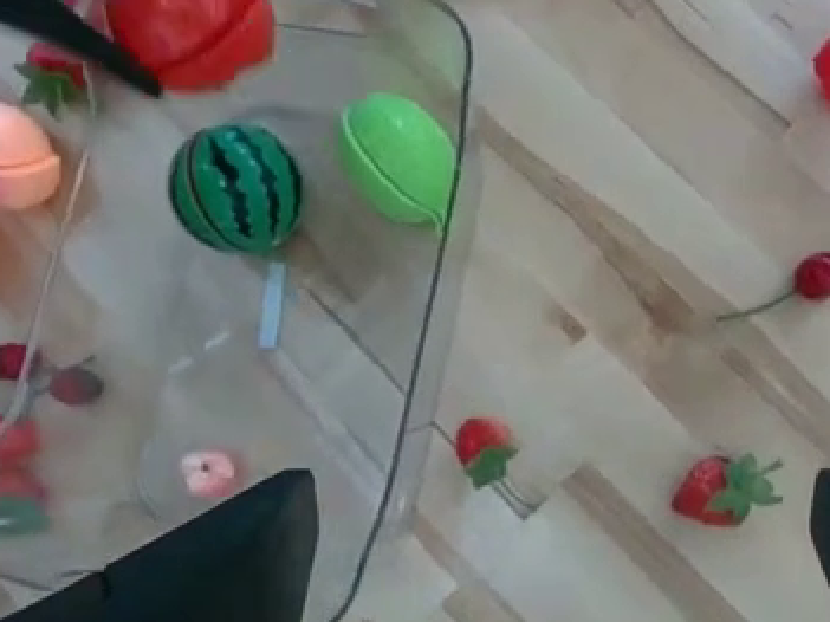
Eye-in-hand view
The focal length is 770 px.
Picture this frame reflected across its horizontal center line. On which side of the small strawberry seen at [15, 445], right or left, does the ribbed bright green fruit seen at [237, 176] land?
right
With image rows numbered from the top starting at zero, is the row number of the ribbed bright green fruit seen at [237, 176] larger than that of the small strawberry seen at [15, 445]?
no
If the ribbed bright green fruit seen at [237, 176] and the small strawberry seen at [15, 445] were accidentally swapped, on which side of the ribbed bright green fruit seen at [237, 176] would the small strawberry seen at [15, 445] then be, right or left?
right
